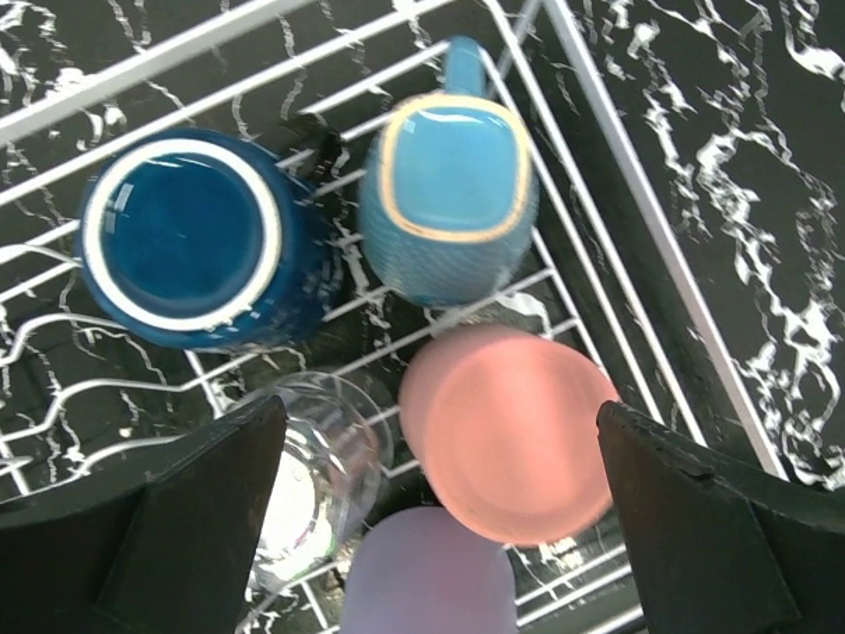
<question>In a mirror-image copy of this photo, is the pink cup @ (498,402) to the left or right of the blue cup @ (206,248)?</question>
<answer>left</answer>
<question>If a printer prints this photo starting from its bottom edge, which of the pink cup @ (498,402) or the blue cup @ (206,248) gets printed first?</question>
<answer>the pink cup</answer>
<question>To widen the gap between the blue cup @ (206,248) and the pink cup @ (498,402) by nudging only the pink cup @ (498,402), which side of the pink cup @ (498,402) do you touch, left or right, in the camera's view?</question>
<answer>left</answer>
